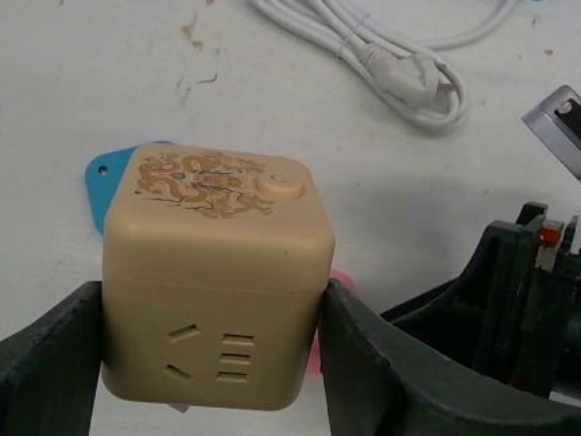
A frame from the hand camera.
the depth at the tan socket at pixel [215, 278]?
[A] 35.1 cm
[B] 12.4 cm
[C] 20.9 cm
B
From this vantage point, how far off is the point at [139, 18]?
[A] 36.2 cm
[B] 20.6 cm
A
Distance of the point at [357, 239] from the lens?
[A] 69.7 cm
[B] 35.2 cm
B
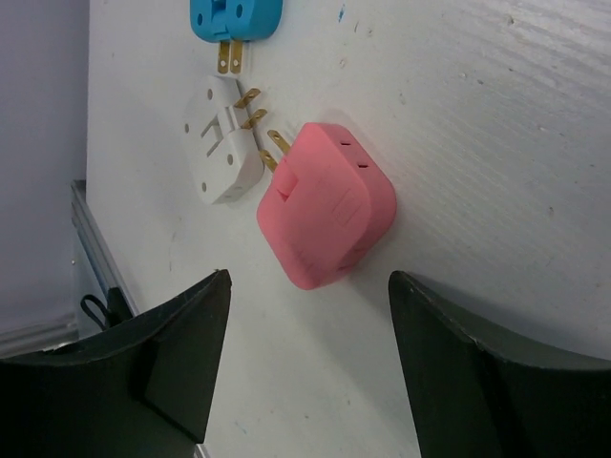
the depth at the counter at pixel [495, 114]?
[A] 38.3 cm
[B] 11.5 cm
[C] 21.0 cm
B
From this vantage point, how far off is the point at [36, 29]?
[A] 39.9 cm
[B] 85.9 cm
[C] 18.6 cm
A
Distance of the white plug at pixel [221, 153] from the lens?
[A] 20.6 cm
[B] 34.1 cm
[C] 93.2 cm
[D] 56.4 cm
A
